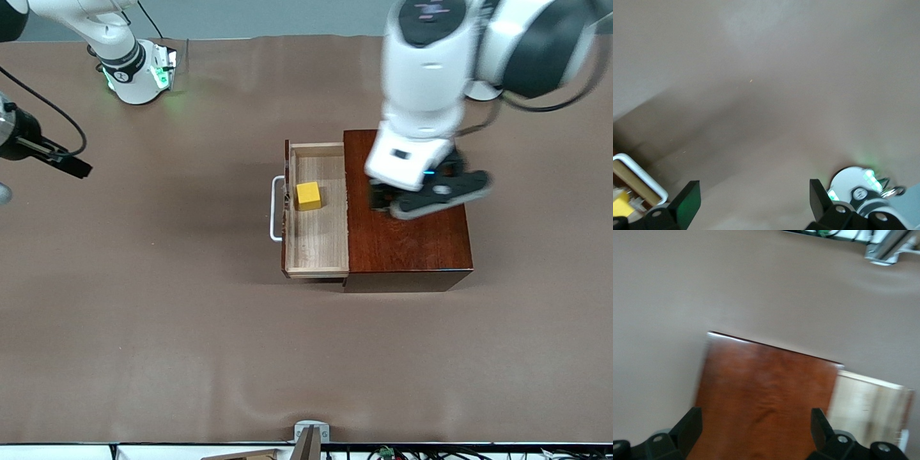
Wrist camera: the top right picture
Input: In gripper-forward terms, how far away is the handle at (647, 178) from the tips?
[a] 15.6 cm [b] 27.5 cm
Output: b
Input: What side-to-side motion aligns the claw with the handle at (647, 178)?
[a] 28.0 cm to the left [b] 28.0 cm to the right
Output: a
